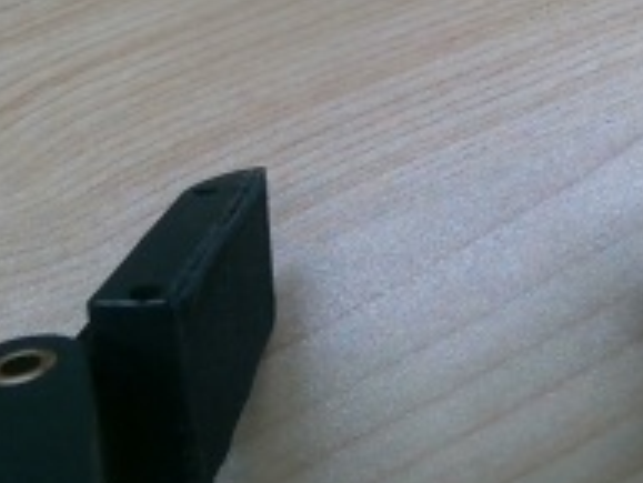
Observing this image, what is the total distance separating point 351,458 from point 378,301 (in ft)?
0.07

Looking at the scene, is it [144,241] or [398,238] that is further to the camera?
[398,238]

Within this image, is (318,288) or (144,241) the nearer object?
(144,241)

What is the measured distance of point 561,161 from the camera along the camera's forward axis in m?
0.12

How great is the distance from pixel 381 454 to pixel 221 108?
0.06 metres

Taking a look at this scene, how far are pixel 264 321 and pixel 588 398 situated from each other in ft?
0.15

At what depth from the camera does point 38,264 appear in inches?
4.64

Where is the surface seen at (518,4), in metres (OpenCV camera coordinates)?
(0.037, -0.045, 0.131)

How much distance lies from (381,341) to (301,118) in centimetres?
4.2

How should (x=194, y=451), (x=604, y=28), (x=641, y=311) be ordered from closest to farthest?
(x=194, y=451) < (x=641, y=311) < (x=604, y=28)

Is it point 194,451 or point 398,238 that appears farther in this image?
point 398,238

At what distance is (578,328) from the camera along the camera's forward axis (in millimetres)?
104

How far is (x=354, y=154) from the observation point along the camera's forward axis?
121mm

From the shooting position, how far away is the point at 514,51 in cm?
12.6

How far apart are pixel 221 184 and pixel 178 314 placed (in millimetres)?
25

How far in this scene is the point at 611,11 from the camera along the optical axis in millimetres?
128

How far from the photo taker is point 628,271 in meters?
0.11

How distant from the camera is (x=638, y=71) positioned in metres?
0.12

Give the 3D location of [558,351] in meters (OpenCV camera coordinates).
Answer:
(0.034, 0.016, 0.103)

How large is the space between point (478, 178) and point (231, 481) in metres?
0.06

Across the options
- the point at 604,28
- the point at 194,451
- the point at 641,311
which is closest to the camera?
the point at 194,451

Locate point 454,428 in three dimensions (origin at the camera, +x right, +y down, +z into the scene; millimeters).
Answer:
(19, 26, 100)

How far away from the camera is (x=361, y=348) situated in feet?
0.35
